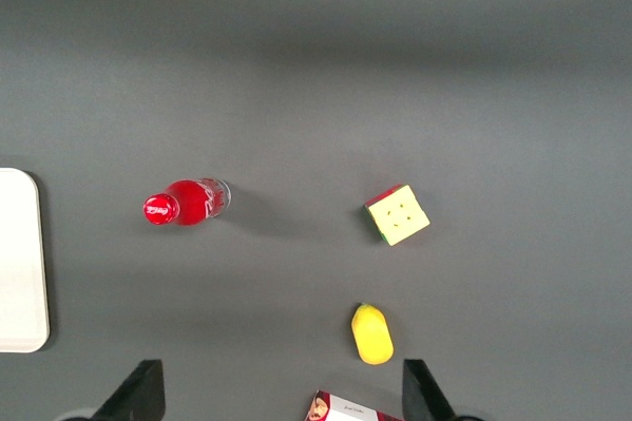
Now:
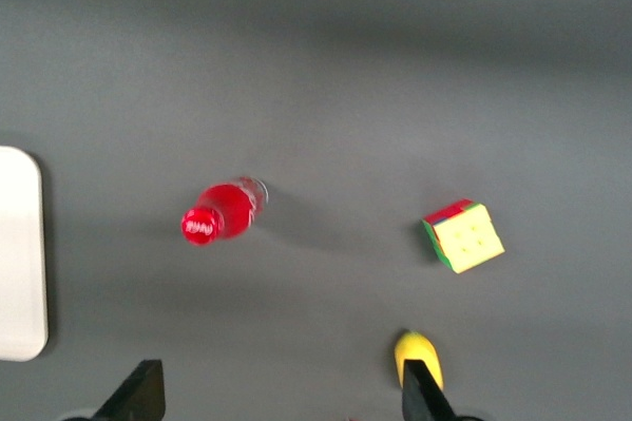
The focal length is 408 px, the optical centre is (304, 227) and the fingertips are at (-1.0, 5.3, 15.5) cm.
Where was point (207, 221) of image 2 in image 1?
[164, 206]
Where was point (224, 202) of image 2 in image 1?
[180, 193]
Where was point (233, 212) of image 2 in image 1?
[190, 202]
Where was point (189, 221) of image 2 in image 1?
[149, 206]
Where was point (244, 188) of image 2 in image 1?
[203, 185]
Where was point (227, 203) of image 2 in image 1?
[183, 193]
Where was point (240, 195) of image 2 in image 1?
[196, 189]
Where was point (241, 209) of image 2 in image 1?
[196, 199]
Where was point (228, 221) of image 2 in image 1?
[184, 207]
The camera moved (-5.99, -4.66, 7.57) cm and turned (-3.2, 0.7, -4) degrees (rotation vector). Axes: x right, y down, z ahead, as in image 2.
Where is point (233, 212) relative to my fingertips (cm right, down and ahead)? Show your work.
Match in image 1: (190, 202)
Lens distortion: small
Without the rotation = (190, 202) rotated by (3.2, -0.7, 4) degrees = (187, 171)
Shift in x = 187 - 233 = -46 px
Pixels from centre = 187 - 304 = -117 px
Depth = (focal length · move right - pixels from centre · move ahead) / shift = (408 · (-5.99) - (-117) · 7.57) / (-46) = (-2443.92 - (-885.69)) / (-46) = -1558.23 / (-46) = 33.9 cm
Right of the camera = (x - centre x) · depth / focal length = (233 - 304) · 33.9 / 408 = -5.9 cm
Down from the camera = (y - centre y) · depth / focal length = (212 - 227) · 33.9 / 408 = -1.2 cm
Offset = (right, down, depth) - fingertips = (-5.9, -1.2, 33.9) - (-1.0, 5.3, 15.5) = (-4.9, -6.5, 18.4) cm
Between the fingers? no
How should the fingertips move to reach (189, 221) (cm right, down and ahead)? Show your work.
Match in image 1: (149, 206)
Lens distortion: small
Without the rotation = (149, 206) rotated by (3.2, -0.7, 4) degrees = (145, 172)
Shift in y = 172 - 221 = -49 px
Pixels from centre = 172 - 227 = -55 px
Depth = (focal length · move down - pixels from centre · move ahead) / shift = (408 · (-4.66) - (-55) · 7.57) / (-49) = (-1901.28 - (-416.35)) / (-49) = -1484.93 / (-49) = 30.3 cm
Right of the camera = (x - centre x) · depth / focal length = (189 - 304) · 30.3 / 408 = -8.5 cm
Down from the camera = (y - centre y) · depth / focal length = (221 - 227) · 30.3 / 408 = -0.4 cm
Offset = (right, down, depth) - fingertips = (-8.5, -0.4, 30.3) - (-1.0, 5.3, 15.5) = (-7.5, -5.7, 14.8) cm
Between the fingers? no
